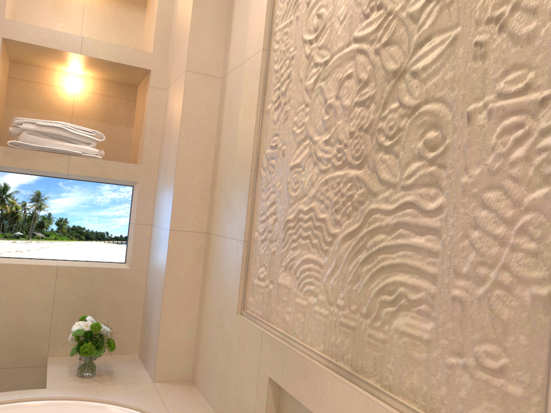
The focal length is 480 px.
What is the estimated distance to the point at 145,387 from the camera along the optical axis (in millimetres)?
1808

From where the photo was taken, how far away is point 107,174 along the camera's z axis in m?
2.14

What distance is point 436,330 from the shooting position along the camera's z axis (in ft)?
2.65

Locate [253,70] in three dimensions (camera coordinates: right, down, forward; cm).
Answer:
(-7, -47, 164)

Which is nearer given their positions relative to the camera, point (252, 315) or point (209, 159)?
point (252, 315)

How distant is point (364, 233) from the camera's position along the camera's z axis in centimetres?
101

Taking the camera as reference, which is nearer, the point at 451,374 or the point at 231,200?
the point at 451,374

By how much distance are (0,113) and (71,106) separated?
33cm

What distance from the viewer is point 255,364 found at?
54.6 inches

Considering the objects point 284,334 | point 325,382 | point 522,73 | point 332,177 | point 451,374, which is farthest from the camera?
point 284,334

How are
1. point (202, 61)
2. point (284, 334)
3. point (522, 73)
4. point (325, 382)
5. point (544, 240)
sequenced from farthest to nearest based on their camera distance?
point (202, 61), point (284, 334), point (325, 382), point (522, 73), point (544, 240)

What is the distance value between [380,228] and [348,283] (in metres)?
0.16

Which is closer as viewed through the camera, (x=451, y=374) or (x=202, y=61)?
(x=451, y=374)

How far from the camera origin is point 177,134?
1.92 metres

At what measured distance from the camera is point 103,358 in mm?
2102

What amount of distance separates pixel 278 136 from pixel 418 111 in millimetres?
636

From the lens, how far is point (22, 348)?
2004 mm

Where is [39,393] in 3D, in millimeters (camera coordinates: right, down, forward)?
(-819, 651, 1655)

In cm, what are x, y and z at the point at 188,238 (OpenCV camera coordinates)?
(-35, 13, 192)

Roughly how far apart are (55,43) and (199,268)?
1.15m

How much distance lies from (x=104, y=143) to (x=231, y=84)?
3.19ft

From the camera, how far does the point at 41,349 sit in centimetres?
203

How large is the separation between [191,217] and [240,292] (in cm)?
49
